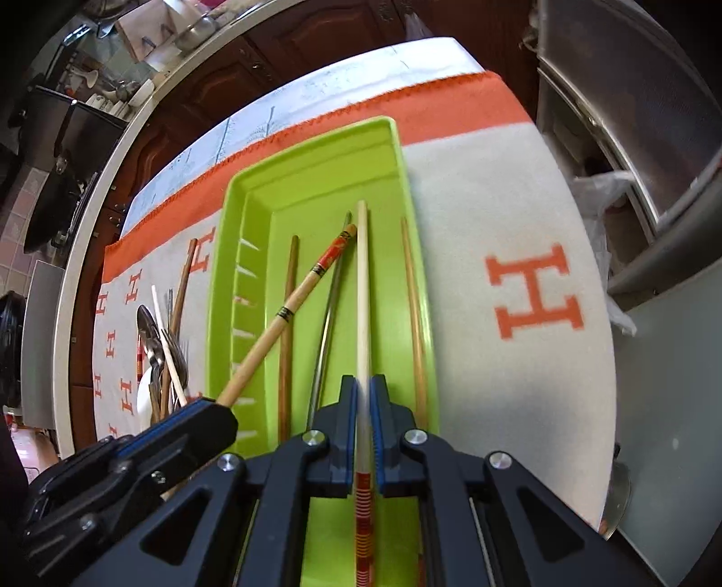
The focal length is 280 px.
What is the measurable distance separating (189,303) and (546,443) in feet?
0.901

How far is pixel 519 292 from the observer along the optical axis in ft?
0.394

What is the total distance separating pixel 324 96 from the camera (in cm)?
22.3

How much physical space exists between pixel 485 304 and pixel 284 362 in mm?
115

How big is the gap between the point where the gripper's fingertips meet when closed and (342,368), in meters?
0.021

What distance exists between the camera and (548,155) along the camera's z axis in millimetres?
120

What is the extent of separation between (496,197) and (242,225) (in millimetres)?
156

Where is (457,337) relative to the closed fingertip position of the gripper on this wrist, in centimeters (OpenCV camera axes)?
(4.6, -2.3, 0.0)

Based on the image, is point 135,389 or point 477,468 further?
point 135,389

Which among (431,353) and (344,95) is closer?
(431,353)

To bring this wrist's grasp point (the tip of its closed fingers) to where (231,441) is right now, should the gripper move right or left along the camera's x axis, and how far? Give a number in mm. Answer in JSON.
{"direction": "left", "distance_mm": 52}

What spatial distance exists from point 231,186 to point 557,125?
34.46 inches

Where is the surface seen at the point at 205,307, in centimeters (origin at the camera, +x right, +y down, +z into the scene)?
(-12.9, -0.3, 20.0)

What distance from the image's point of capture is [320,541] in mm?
125

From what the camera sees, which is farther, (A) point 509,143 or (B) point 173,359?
(B) point 173,359

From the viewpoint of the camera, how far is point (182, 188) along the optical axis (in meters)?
0.273

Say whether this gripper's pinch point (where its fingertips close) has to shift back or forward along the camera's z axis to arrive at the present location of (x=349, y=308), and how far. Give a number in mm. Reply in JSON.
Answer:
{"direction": "forward", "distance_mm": 22}

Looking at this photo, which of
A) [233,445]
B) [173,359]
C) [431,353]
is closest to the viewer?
[431,353]

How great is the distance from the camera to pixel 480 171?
14.0cm

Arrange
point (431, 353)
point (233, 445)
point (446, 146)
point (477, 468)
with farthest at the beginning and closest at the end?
point (446, 146) > point (233, 445) > point (431, 353) > point (477, 468)

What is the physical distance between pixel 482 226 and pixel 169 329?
25.9 cm

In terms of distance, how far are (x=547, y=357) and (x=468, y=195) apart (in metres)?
0.098

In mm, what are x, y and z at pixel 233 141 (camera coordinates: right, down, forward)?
(-159, -209, 265)

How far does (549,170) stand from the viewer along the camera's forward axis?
11.9cm

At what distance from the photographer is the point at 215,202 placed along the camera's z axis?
22.9 centimetres

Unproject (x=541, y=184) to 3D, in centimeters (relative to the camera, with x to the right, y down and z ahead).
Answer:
(10.3, -7.3, 12.1)

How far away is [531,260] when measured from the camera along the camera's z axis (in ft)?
0.391
